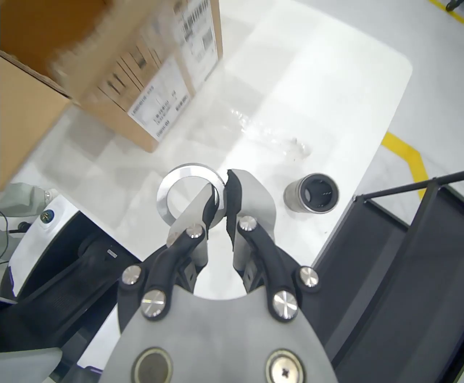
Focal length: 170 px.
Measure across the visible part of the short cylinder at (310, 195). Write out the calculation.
Real span ≈ 4.9 cm
Edges: (309, 213), (312, 174)
Span in the image = √((312 - 309)² + (213 - 174)²) = 39 px
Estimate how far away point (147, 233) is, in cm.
29.4
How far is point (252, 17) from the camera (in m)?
0.330
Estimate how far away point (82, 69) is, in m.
0.139
